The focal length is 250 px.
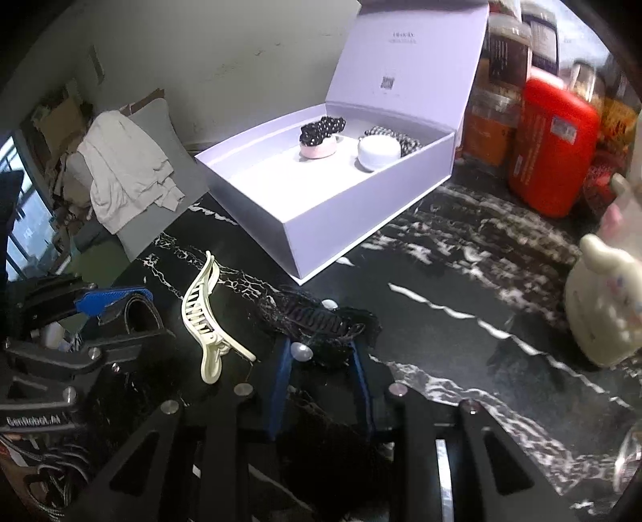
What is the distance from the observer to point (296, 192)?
262mm

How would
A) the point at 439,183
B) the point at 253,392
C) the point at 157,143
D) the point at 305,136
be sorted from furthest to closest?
the point at 157,143 > the point at 305,136 > the point at 439,183 > the point at 253,392

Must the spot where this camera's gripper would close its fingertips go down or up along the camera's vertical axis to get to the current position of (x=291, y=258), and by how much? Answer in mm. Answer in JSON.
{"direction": "up", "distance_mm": 49}

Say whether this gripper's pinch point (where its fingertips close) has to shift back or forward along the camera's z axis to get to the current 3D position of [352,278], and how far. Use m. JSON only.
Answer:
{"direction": "forward", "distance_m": 0.054}

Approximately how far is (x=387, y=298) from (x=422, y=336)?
0.121 feet

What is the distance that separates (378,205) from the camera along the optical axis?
0.627 ft

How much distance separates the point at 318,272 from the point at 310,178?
14.3 cm

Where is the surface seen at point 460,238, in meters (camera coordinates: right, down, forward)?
(0.125, -0.035, 0.191)

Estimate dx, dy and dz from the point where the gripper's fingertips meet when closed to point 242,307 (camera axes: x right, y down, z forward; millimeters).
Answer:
(-59, -14, 52)

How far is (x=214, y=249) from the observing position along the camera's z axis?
22.9cm

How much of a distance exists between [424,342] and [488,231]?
0.135 metres

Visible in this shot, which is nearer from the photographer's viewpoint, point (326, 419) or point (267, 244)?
point (326, 419)

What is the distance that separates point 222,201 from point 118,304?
0.182 m

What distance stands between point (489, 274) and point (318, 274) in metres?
0.139

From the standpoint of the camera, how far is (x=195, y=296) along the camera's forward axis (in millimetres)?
171

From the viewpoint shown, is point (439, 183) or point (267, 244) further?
point (439, 183)

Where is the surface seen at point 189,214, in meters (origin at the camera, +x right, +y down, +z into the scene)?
(-0.167, -0.083, 0.282)

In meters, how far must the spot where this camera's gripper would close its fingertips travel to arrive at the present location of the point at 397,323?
0.057

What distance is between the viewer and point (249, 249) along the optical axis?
220 millimetres

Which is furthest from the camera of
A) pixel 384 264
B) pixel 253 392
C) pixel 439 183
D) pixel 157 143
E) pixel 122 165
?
pixel 157 143

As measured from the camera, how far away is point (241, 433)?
63 mm

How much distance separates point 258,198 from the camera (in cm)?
26.7

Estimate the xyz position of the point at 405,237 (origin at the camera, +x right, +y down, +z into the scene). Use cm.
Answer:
(7.4, -3.4, 20.1)

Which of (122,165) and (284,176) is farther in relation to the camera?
(122,165)

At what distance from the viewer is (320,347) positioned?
0.113 m

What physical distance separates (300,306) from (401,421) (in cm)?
7.9

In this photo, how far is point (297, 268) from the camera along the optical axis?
0.571 feet
